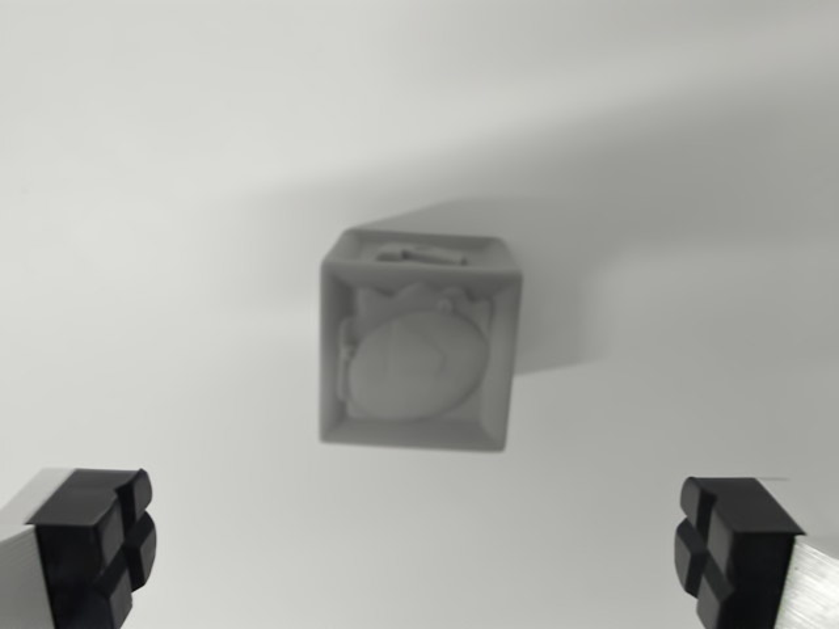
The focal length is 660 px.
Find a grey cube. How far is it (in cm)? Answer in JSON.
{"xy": [417, 307], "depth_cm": 17.8}
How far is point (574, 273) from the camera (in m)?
0.23
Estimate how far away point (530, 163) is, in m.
0.22
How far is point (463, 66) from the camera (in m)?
0.21
